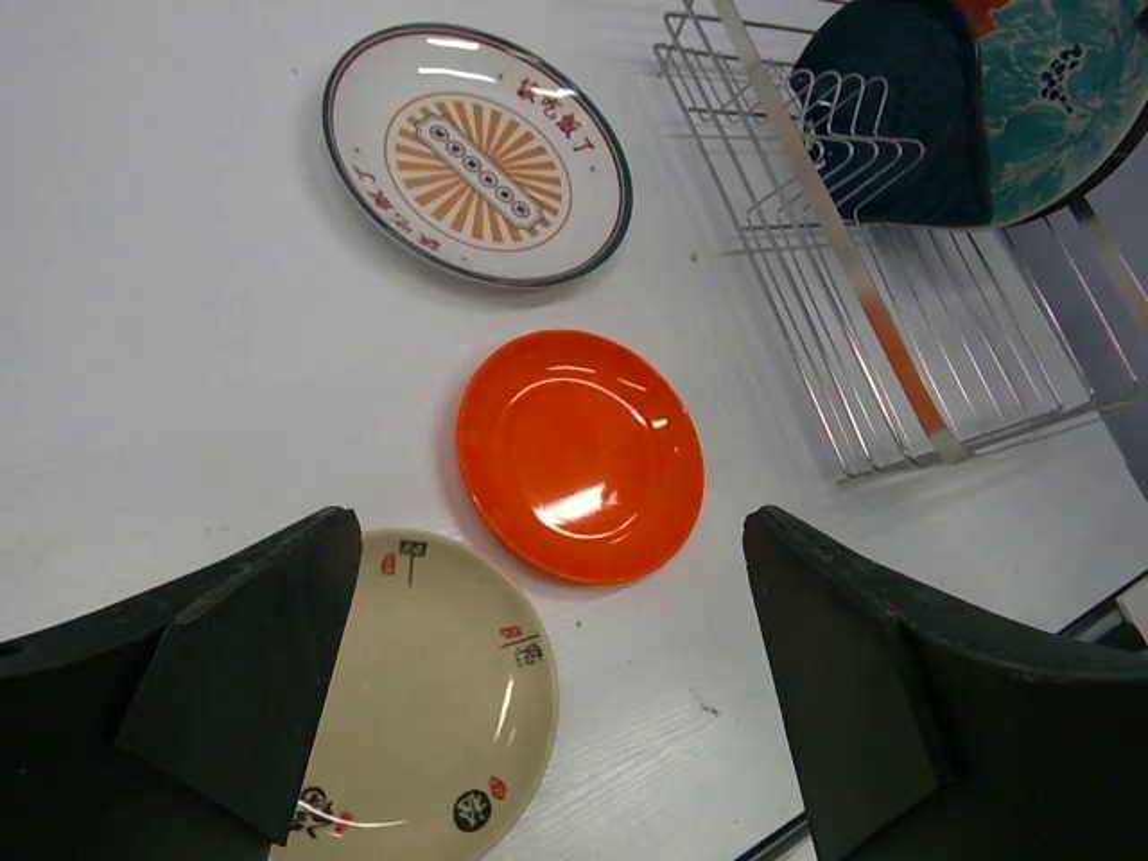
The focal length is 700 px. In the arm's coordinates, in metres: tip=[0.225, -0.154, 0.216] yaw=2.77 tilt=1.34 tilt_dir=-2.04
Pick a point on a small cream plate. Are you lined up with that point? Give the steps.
Small cream plate: pixel (440, 716)
Where the gripper would land, going straight down: (390, 650)
Offset right in the image ≈ 0.026 m
Offset up in the image ≈ -0.028 m
Image right, in the arm's axes = (cos(yaw), sin(yaw)) = (cos(2.77), sin(2.77)) = (-0.932, 0.363)
Image up, in the arm's axes = (-sin(yaw), cos(yaw)) = (-0.363, -0.932)
Move = offset right × image right + offset up × image up = 0.026 × (-0.932, 0.363) + (-0.028) × (-0.363, -0.932) = (-0.014, 0.036) m
Target = tip + move = (0.225, -0.154) + (-0.014, 0.036) = (0.211, -0.118) m
Length of the move = √((-0.014)² + 0.036²) = 0.039 m
Lined up (within 0.02 m)? 0.039 ≥ 0.02, so no
